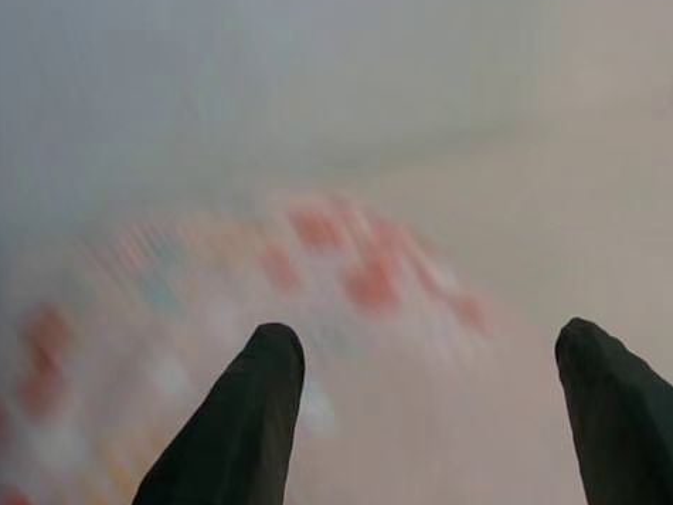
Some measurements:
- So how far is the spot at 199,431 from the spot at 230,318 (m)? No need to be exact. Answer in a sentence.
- distance from the spot at 199,431 to the spot at 230,318 is roughly 0.23 m
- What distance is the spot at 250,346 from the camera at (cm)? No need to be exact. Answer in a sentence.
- From the viewpoint of this photo, the spot at 250,346 is 10 cm away.
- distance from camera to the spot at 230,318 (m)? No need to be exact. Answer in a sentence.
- Along the camera's viewing axis, the spot at 230,318 is 0.30 m out.
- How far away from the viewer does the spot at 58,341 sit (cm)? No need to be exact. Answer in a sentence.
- Measured from the camera, the spot at 58,341 is 33 cm away.
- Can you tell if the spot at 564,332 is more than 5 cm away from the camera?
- yes
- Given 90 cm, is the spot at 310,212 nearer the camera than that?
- yes
